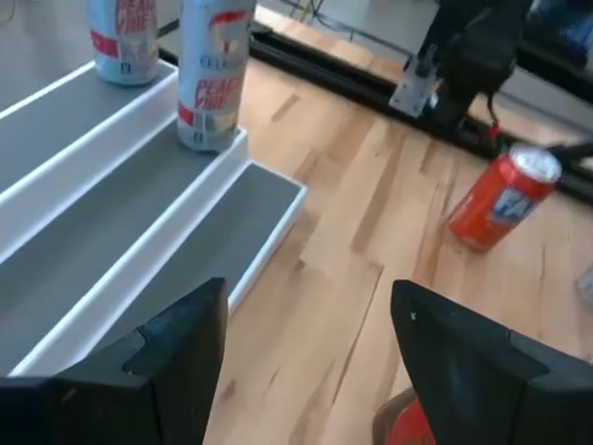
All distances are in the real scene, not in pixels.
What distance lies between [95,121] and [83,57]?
198.8 centimetres

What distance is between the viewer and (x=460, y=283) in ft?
1.51

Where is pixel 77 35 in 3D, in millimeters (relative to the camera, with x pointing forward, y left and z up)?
(2049, 1160, 992)

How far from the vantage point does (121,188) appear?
0.34 meters

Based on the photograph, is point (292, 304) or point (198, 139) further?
point (292, 304)

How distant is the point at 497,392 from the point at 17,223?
319 mm

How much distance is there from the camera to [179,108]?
35.6 cm

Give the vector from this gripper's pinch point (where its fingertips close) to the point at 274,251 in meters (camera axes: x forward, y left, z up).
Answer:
(0.317, 0.027, -0.011)

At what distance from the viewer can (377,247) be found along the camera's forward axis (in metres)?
0.47

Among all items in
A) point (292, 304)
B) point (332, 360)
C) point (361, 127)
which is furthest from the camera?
point (361, 127)

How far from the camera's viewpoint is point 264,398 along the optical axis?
13.09 inches

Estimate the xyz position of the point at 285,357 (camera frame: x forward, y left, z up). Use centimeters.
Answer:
(35.9, 1.0, -12.2)

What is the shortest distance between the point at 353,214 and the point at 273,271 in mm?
135

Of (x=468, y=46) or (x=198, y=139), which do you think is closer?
(x=198, y=139)

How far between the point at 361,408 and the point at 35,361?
256mm

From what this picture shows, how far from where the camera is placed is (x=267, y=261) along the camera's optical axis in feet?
1.36

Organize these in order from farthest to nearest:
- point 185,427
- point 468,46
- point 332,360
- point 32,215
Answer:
point 468,46 → point 332,360 → point 32,215 → point 185,427

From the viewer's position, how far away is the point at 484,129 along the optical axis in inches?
25.06

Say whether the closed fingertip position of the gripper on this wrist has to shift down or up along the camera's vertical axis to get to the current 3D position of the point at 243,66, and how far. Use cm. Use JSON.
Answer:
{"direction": "up", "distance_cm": 15.1}

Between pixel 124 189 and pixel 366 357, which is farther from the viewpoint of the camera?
pixel 366 357

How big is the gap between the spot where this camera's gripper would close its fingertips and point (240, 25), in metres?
0.25

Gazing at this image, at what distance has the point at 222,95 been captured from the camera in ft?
1.11

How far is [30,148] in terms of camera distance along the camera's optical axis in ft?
0.97

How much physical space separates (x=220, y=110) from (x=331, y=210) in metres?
0.19

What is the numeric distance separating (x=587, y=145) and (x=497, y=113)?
0.18m

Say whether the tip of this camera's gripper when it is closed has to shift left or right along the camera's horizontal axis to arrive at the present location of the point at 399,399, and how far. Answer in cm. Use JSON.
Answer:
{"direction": "right", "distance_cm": 7.3}

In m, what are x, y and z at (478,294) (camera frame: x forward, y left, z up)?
(0.456, -0.203, -0.081)
